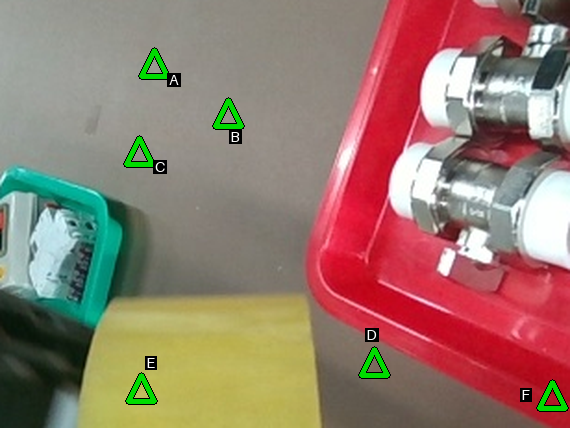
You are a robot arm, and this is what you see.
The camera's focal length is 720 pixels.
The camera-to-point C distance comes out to 654 millimetres.
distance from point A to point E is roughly 557 millimetres
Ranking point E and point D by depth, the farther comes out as point D.
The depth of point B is 566 millimetres.
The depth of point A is 661 millimetres.
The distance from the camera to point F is 313 millimetres.
